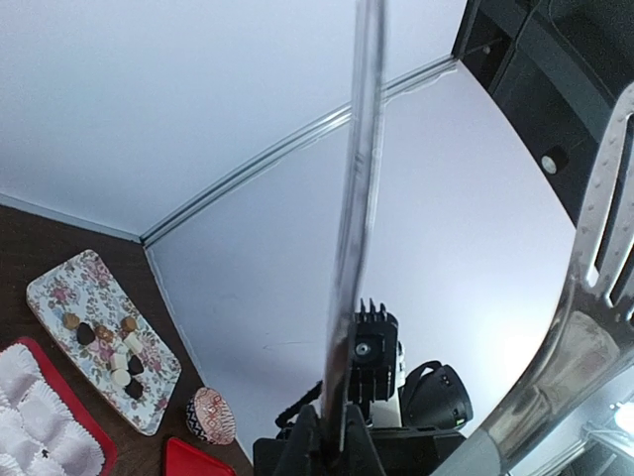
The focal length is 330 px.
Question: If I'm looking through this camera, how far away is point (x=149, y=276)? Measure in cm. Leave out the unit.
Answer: 69.8

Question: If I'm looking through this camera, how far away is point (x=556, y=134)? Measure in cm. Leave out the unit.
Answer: 207.8

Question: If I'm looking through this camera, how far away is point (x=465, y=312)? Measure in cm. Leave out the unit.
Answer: 68.3

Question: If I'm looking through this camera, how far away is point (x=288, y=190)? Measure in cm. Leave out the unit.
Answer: 77.2

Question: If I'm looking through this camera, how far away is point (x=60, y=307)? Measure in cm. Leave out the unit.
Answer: 39.3

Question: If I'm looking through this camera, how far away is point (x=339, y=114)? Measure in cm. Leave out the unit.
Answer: 77.3

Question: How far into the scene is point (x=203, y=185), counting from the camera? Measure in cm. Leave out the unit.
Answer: 75.4

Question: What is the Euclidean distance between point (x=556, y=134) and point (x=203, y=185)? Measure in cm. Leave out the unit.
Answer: 258.2

